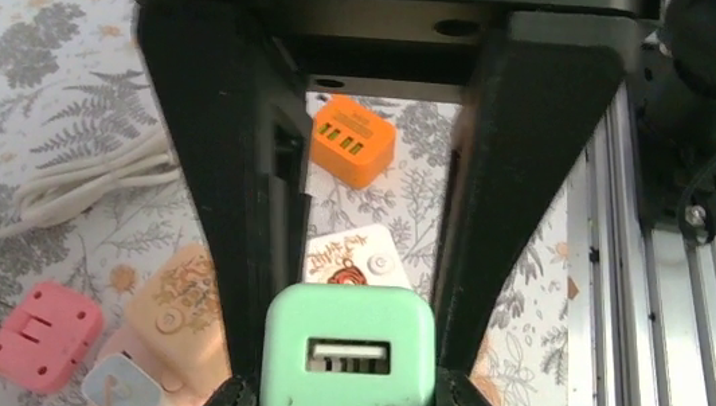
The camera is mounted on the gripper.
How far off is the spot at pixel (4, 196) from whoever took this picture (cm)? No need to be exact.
44

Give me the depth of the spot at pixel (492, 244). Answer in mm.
101

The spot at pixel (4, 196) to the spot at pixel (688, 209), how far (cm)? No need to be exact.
52

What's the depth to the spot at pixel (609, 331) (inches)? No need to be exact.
16

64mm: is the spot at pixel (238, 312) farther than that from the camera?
Yep

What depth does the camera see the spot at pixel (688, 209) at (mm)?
432

